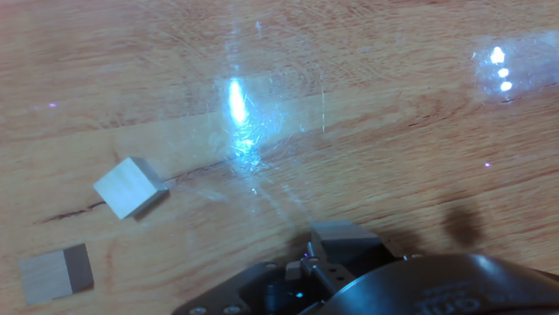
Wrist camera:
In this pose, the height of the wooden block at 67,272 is 3.1 cm.
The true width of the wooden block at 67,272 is 2.9 cm.
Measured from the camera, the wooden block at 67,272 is 25.5 cm away.
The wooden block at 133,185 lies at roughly 25.9 cm from the camera.
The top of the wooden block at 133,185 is 3.0 cm above the table.
